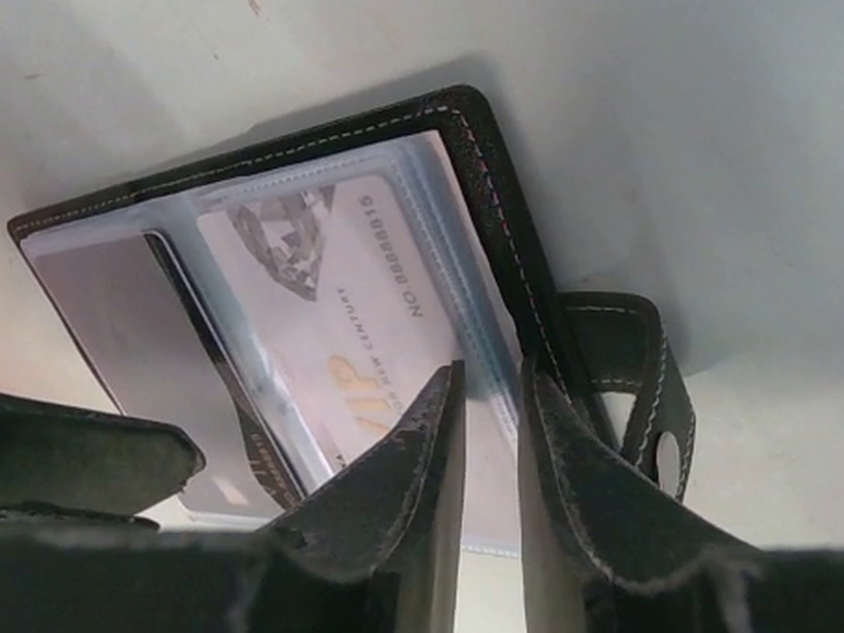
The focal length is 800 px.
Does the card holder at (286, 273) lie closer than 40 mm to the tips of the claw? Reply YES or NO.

NO.

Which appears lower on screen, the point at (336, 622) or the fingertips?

The point at (336, 622).

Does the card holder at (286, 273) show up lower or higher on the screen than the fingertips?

Higher.

